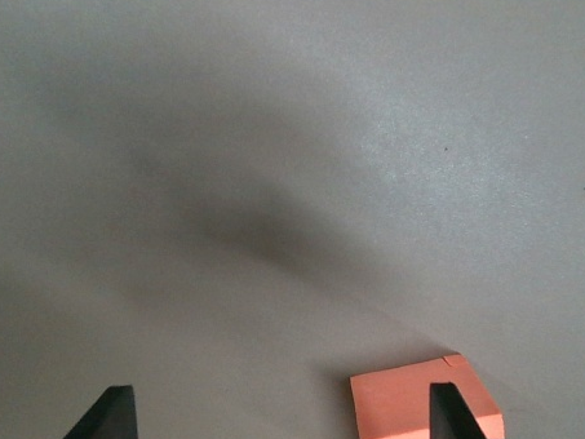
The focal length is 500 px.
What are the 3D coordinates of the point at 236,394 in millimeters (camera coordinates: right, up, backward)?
(-30, -95, -276)

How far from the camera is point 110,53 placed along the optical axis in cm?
24.6

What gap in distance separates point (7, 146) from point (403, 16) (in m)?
0.207

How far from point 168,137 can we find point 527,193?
183 mm

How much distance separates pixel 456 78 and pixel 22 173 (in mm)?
223

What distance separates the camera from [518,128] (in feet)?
0.795

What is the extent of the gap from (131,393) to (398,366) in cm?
16.0

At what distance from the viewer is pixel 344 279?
0.261m

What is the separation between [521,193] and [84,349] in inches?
9.62

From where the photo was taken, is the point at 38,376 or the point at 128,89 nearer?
the point at 128,89

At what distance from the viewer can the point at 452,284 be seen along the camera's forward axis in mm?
258

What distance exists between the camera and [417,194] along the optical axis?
0.823 feet

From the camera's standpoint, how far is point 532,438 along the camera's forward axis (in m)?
0.272

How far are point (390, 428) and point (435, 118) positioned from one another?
147 mm

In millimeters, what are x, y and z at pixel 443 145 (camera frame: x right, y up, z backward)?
(76, 37, -246)

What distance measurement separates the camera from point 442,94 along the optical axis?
0.791ft

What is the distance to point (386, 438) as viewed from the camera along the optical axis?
213 mm

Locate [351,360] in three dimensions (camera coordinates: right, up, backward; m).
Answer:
(0.032, -0.076, -0.269)

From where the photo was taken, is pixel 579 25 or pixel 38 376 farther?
pixel 38 376

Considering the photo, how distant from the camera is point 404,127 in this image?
9.64 inches
